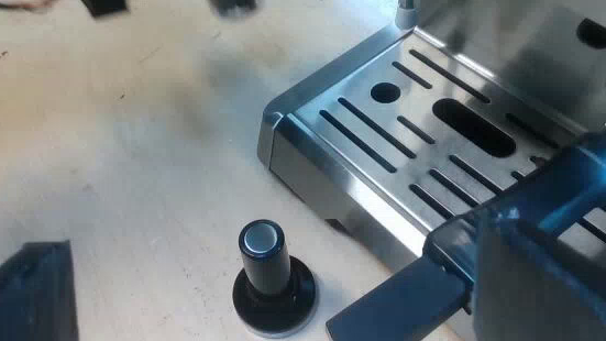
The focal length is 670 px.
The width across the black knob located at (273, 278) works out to 46 mm.
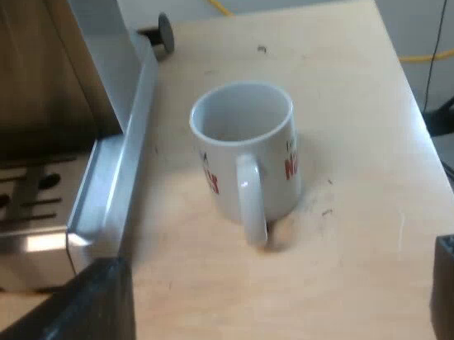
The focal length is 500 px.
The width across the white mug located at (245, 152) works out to 75 mm.
